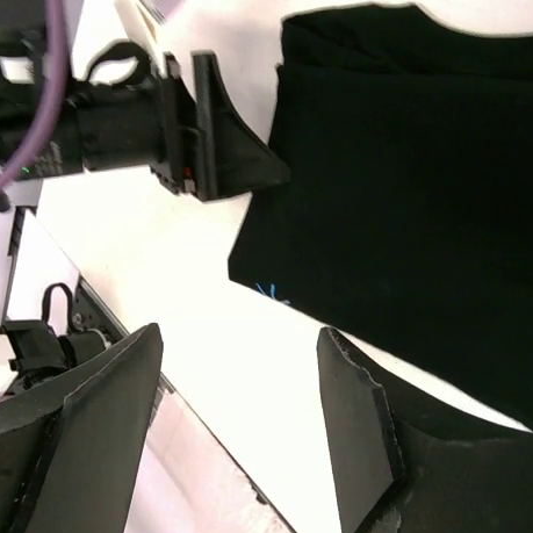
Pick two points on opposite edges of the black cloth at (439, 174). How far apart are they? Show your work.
Real size ≈ 23.8 cm
Endpoints: (425, 368), (450, 29)
Size in pixels = √((450 - 425)² + (368 - 29)²) = 340 px
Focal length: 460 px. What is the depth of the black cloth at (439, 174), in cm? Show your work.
Distance = focal length × real size / size in pixels = 460 × 23.8 / 340 = 32.2 cm
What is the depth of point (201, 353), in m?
0.502
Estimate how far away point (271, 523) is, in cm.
45.4
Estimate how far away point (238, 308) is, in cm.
46.1
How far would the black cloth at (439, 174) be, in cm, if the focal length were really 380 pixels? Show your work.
Distance = focal length × real size / size in pixels = 380 × 23.8 / 340 = 26.6 cm
